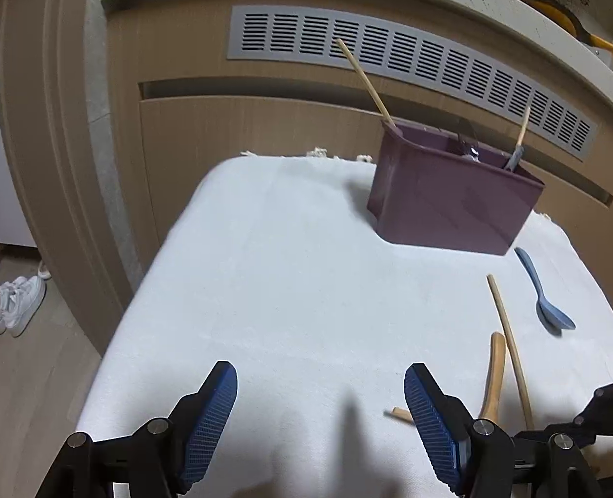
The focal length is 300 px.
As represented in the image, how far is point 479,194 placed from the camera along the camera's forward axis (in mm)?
253

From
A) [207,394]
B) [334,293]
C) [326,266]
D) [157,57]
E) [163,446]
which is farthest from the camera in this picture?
[157,57]

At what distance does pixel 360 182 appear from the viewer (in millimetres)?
383

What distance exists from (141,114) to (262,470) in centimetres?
47.2

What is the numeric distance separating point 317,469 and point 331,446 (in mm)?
16

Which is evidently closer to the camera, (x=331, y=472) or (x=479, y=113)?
(x=331, y=472)

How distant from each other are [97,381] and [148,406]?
42 mm

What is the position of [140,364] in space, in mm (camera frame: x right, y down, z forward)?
(-106, 69, 157)

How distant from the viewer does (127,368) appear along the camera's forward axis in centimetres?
15.3

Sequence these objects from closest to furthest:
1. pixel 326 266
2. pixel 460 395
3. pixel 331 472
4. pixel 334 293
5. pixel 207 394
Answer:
pixel 207 394 < pixel 331 472 < pixel 460 395 < pixel 334 293 < pixel 326 266

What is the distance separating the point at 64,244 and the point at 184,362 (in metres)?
0.387

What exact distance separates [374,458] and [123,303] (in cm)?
52.7

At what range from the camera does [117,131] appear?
1.283ft

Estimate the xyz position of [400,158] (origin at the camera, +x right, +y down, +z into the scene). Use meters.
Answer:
(0.080, -0.080, 0.244)

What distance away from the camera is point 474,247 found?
0.298 m

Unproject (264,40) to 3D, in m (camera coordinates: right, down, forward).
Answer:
(-0.057, -0.271, 0.317)

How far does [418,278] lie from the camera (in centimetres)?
25.3

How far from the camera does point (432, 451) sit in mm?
71

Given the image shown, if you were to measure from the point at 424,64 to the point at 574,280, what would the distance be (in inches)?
14.34

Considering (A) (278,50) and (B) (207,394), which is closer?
(B) (207,394)

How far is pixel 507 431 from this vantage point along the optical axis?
0.460 feet

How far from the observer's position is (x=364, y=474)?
12.2 centimetres

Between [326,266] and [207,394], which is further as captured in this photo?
[326,266]
